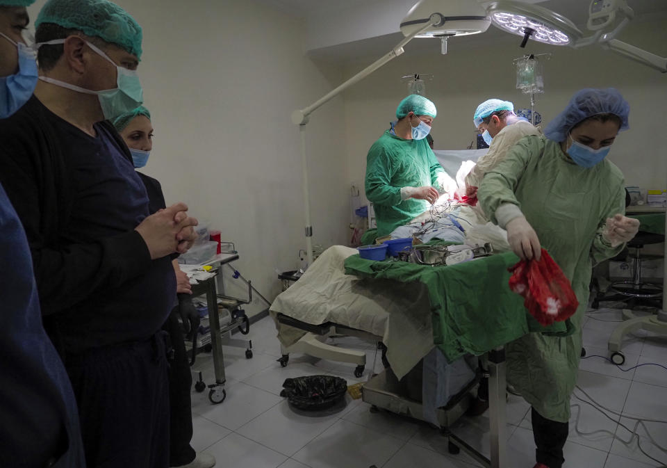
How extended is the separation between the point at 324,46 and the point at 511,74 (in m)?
1.86

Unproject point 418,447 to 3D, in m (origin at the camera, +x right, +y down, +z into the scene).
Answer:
(0.41, 1.02, 2.13)

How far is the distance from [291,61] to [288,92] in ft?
1.00

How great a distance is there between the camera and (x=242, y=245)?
12.5 feet

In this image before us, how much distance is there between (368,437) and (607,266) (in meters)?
3.34

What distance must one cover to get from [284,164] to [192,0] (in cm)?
156

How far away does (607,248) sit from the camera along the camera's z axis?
166cm

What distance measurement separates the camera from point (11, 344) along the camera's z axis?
633mm

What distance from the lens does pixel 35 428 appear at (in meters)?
0.67

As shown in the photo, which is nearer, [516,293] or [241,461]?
[516,293]

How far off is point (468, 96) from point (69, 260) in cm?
448

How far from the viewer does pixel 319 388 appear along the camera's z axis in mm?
2576

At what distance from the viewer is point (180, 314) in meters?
2.14

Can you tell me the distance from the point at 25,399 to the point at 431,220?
2170mm

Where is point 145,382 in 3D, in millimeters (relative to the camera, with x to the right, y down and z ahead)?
(-439, 346, 1038)

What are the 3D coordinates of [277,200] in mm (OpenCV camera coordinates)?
(-526, -314, 4180)

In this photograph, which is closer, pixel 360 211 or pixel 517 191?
pixel 517 191

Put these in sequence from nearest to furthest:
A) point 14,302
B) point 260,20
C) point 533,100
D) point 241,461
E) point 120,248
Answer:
point 14,302, point 120,248, point 241,461, point 533,100, point 260,20

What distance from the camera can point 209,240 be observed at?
320cm

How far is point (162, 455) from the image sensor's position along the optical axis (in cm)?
114

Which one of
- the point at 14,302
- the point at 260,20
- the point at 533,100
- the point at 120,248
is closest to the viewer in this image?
the point at 14,302

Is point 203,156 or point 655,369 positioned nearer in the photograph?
point 655,369

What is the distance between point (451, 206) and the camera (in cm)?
271
